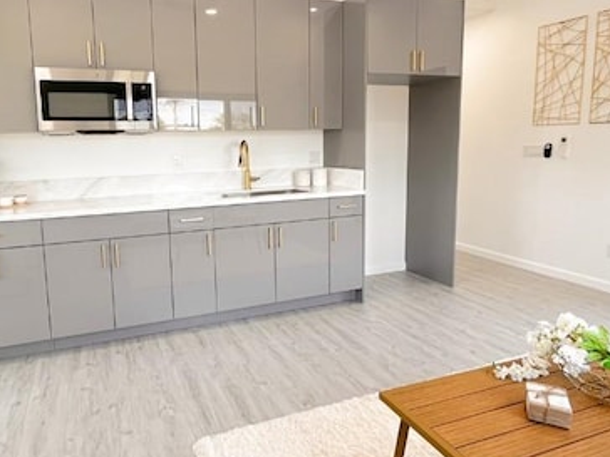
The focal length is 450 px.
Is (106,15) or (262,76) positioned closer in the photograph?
(106,15)

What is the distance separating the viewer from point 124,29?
9.39 feet

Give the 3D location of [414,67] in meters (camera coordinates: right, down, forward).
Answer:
(0.86, -1.31, 3.67)

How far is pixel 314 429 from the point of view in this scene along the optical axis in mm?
2126

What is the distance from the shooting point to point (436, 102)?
4.09m

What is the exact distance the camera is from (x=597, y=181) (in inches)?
162

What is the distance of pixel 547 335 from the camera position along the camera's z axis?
67.5 inches

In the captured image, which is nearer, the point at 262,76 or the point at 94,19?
the point at 94,19

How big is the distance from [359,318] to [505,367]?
177 centimetres

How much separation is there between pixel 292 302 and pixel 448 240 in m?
1.55

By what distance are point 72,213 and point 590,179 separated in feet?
13.7

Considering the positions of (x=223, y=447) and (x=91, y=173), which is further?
(x=91, y=173)

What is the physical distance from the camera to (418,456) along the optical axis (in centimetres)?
198

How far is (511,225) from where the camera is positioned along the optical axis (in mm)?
4904

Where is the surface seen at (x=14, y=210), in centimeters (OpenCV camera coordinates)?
(-188, -12, 269)

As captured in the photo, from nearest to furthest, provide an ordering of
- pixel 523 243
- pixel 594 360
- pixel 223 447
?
pixel 594 360 < pixel 223 447 < pixel 523 243

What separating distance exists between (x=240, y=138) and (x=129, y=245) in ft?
4.54

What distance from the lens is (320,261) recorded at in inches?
141

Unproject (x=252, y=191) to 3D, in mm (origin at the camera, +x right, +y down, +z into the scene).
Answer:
(-470, -324, 3768)

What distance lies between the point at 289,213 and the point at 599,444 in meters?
2.31

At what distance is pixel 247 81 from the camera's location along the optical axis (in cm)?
335

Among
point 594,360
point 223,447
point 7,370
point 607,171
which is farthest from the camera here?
point 607,171

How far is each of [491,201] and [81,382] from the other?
435 centimetres
